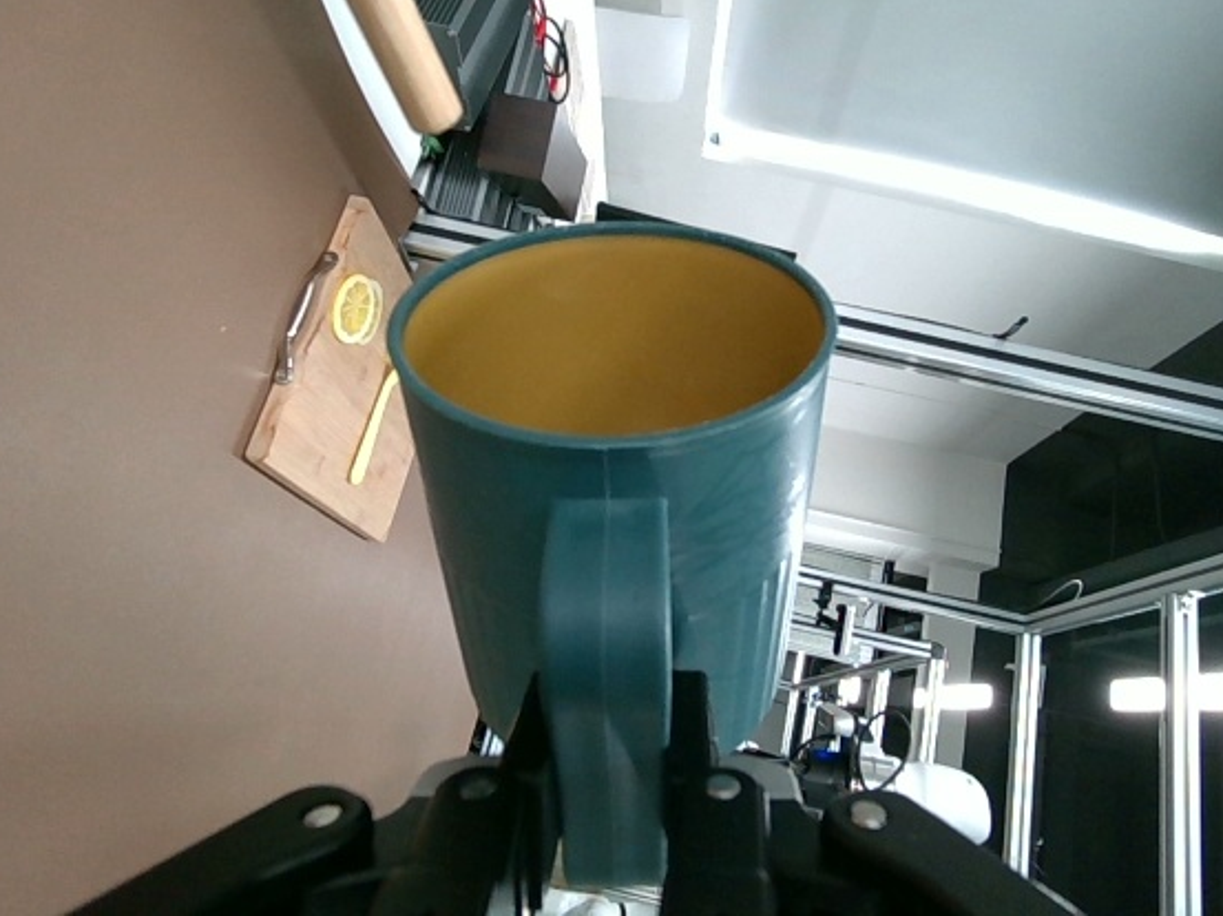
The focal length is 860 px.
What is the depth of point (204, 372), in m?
0.565
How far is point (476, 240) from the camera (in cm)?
84.4
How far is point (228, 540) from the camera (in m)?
0.644
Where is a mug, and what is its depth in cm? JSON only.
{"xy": [613, 379], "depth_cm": 19.3}
